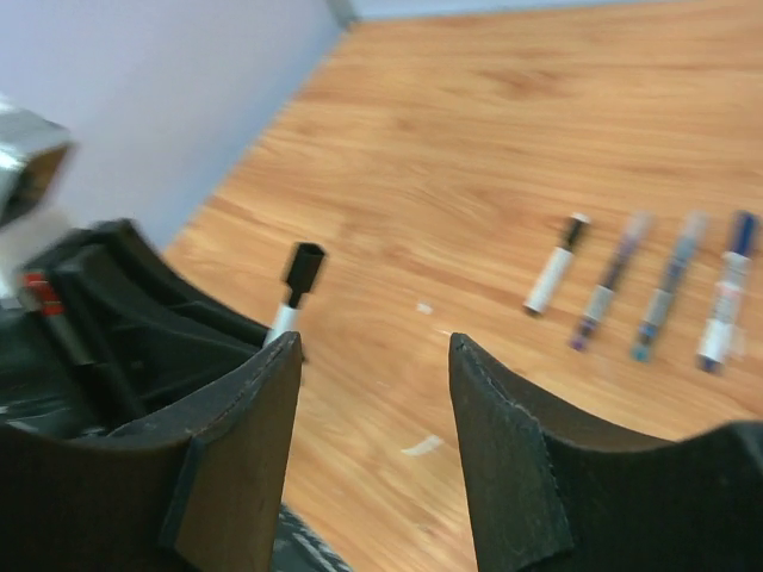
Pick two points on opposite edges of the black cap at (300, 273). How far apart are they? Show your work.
Physical span ~ 3.2 cm
Endpoints: (288, 303), (313, 244)
Span in the image = sqrt((313 - 288)**2 + (303 - 244)**2) = 64 px
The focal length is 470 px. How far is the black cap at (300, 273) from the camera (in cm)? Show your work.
Depth = focal length * physical span / span in the image = 470 * 3.2 / 64 = 23.5 cm
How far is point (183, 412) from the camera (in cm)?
8.3
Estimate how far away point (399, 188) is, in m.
0.578
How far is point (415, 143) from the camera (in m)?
0.613
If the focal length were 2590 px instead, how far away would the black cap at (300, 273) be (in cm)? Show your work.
Depth = focal length * physical span / span in the image = 2590 * 3.2 / 64 = 129.5 cm
